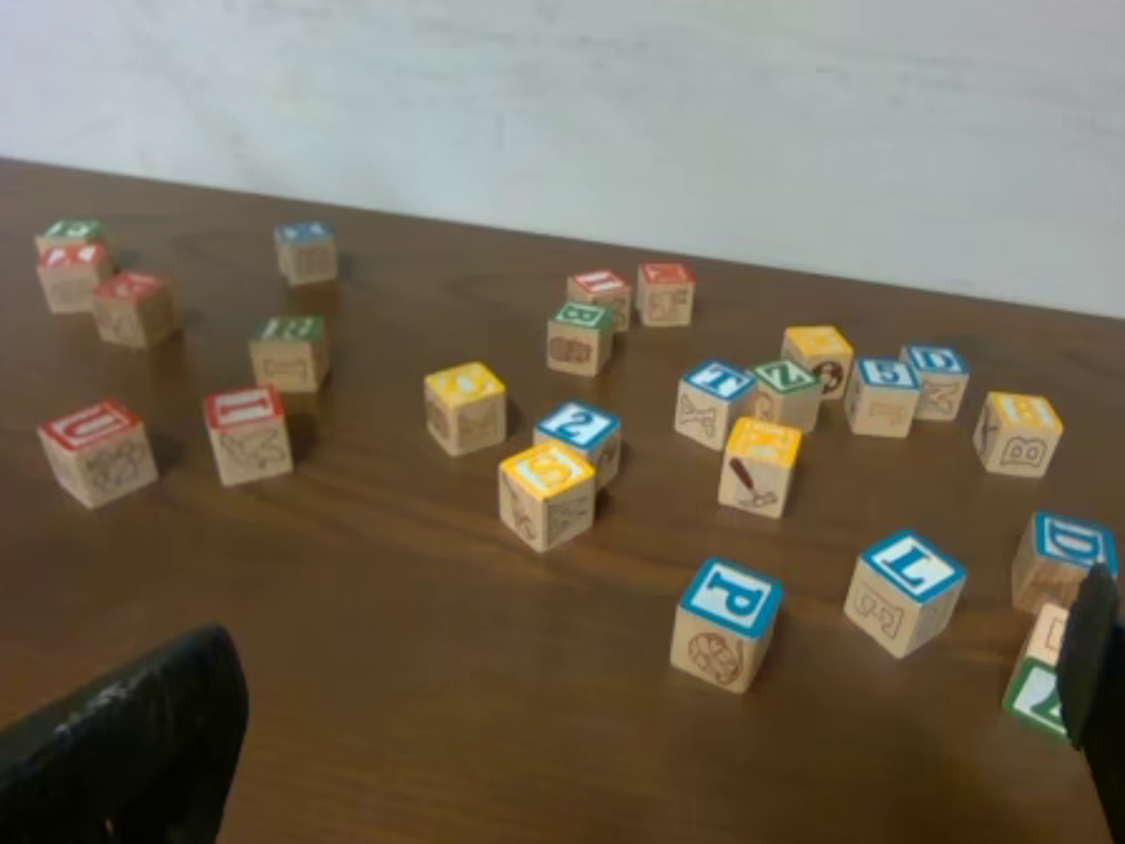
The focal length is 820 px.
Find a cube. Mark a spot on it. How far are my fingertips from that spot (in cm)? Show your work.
Where the fingertips would meet: pixel (645, 700), depth ≈ 9.5 cm
Cube: pixel (724, 621), depth ≈ 27.9 cm
Ahead = object depth − fingertip depth = 27.9 − 9.5 = 18.4 cm
Right of the fingertips ≈ 2.7 cm
Down from the fingertips ≈ 4.1 cm
Distance = √(ahead² + right² + down²) = √(18.4² + 2.7² + 4.1²) = 19.0 cm
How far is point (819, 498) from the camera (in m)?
0.389
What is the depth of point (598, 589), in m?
0.328
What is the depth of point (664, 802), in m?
0.255
